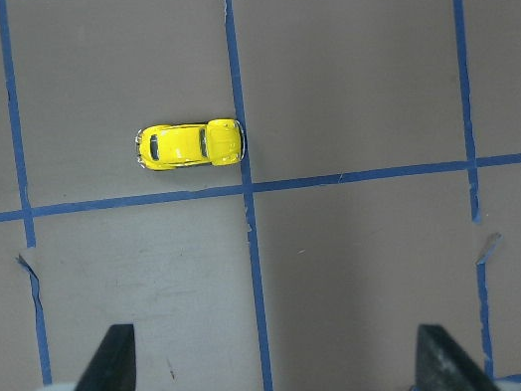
(1) Please tell me how long the yellow car is. I need it in mm.
Solution: 112
(2) Tell me how wide the yellow car is. I need it in mm.
Solution: 41
(3) What distance is the yellow car from the camera at, in mm?
Solution: 459
